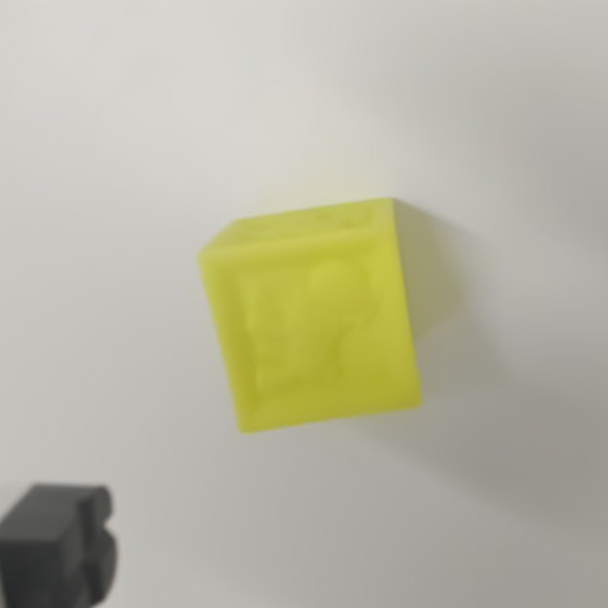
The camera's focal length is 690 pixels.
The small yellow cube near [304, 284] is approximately 0.052 m in width.
